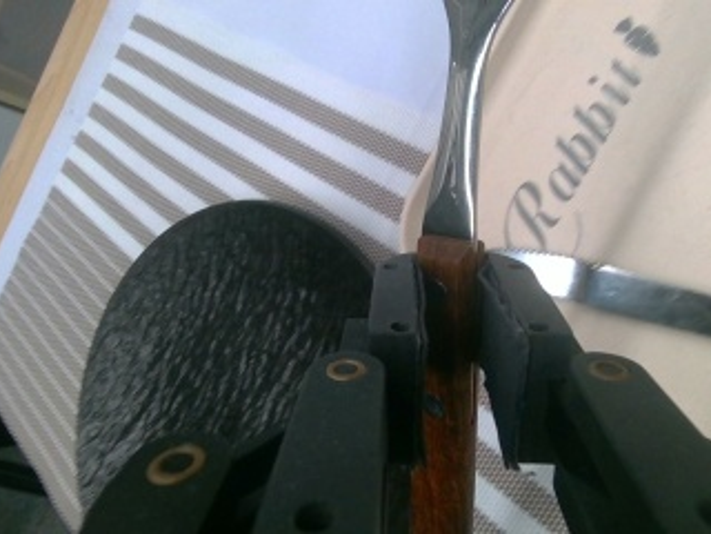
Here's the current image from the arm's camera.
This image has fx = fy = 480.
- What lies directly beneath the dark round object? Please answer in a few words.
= A striped mat
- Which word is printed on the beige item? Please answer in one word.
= Rabbit
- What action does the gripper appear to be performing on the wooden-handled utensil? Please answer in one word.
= Grasping
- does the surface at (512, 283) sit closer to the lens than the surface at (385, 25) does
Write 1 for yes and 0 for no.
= 1
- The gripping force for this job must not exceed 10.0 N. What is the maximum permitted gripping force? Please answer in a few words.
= 10.0 N
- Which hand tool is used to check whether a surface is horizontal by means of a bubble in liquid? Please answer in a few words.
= A spirit level
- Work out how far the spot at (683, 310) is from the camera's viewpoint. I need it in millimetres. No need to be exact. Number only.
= 152
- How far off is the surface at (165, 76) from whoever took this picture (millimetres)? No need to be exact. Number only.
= 324
